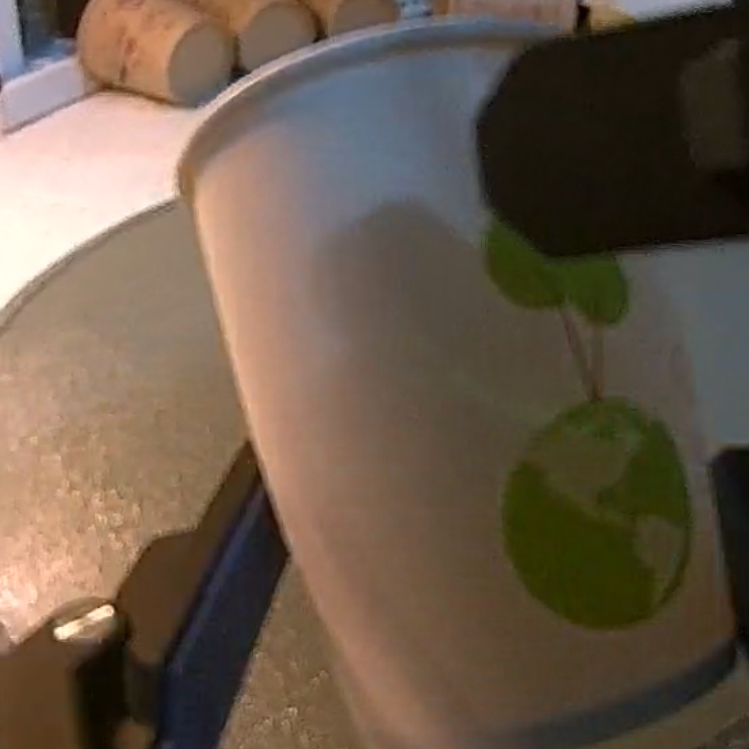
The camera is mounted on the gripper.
Find the true width of the white paper cup. No need to be exact. Tell me briefly. The white paper cup: about 54 millimeters.
What's the depth to the white paper cup? No need to be exact. Tell me briefly. Estimated at 84 millimeters.
